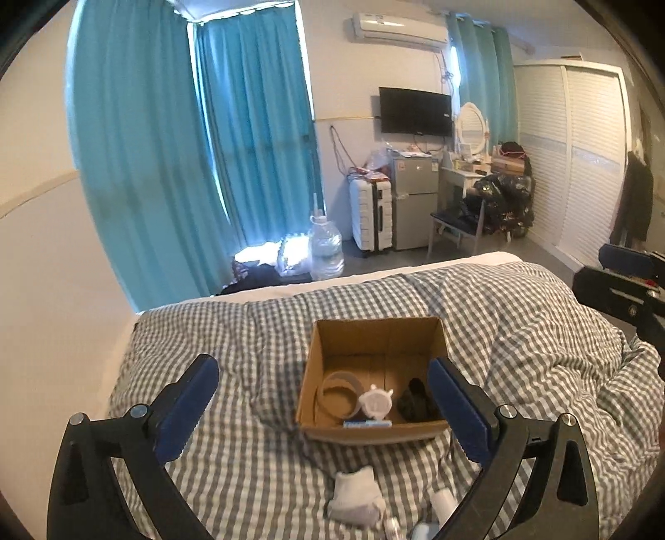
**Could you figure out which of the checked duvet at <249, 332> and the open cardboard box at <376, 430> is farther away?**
The checked duvet is farther.

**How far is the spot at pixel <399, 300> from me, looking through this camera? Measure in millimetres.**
It's 584 millimetres away.

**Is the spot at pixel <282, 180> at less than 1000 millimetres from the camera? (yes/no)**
No

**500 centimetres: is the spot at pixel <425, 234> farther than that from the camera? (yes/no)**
No

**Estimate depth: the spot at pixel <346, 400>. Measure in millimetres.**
About 418 millimetres.

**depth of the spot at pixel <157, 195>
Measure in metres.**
Depth: 1.061 metres.

